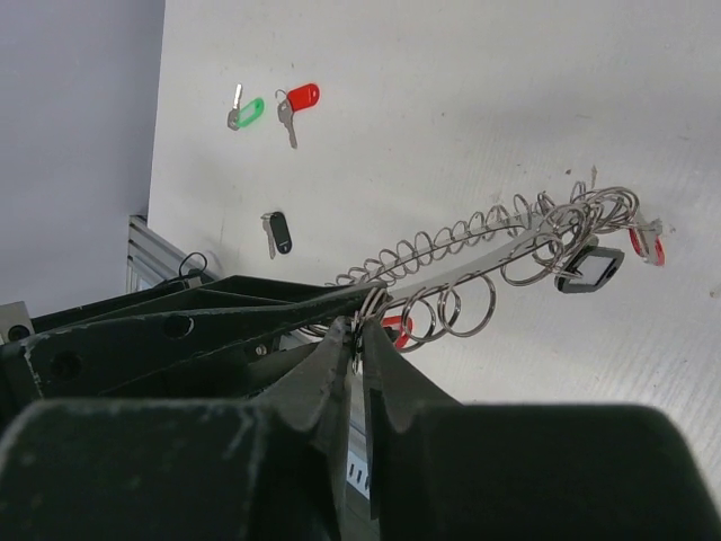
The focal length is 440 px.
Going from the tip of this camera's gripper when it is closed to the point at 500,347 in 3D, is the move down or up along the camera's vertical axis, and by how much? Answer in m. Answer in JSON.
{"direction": "down", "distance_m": 0.040}

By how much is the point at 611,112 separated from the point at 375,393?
27.9cm

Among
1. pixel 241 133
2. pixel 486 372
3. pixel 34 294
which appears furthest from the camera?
pixel 34 294

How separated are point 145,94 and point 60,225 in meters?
0.244

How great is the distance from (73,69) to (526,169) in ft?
2.077

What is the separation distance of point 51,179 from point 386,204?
54.0cm

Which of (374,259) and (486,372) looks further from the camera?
(374,259)

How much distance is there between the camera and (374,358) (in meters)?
0.103

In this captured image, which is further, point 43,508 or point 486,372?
point 486,372

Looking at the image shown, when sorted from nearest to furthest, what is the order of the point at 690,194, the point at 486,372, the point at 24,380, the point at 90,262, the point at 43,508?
the point at 43,508 → the point at 24,380 → the point at 690,194 → the point at 486,372 → the point at 90,262

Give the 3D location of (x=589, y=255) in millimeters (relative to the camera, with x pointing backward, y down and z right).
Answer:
(-171, -7, 90)

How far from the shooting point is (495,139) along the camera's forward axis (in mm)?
327

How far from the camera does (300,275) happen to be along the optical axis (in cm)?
48.3

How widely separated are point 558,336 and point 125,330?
0.280m

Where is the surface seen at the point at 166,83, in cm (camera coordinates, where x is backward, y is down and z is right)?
(-62.5, -27.2, -28.2)

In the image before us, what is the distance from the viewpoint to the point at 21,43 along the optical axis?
55.8 cm

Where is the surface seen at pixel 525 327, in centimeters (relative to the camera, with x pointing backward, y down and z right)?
(-32.7, 4.0, 12.2)

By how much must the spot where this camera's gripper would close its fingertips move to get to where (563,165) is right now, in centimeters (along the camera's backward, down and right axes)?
(-14.9, -9.2, 14.0)

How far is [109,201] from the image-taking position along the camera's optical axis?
70.9cm

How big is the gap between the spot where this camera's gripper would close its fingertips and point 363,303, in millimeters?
23

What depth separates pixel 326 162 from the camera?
44.0cm

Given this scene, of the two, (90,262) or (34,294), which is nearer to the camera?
(34,294)

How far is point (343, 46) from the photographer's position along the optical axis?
1.348 feet

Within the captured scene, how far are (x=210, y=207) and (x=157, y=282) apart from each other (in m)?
0.204

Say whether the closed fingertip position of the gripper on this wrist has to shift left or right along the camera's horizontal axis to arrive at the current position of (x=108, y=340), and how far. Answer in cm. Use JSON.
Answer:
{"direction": "left", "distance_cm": 7.5}

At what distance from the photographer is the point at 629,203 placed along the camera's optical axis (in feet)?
0.901

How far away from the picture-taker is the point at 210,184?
577 millimetres
